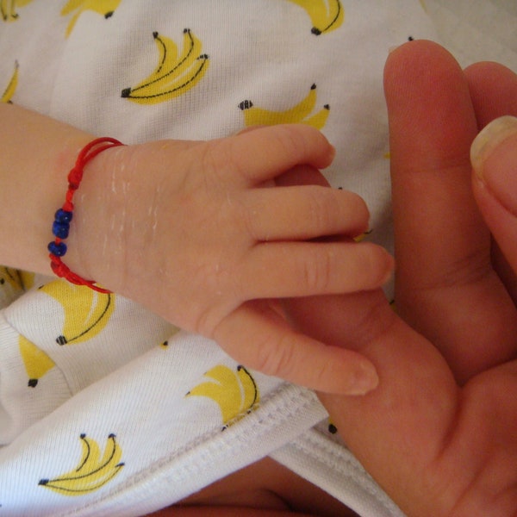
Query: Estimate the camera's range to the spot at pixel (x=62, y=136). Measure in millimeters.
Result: 200
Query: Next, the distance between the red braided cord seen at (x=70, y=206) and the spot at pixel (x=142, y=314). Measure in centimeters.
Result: 4.0
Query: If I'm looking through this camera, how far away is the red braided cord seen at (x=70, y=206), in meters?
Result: 0.190
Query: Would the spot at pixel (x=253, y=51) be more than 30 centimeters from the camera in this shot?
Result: no
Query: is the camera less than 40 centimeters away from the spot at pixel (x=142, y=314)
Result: yes
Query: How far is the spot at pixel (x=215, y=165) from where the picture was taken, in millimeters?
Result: 181
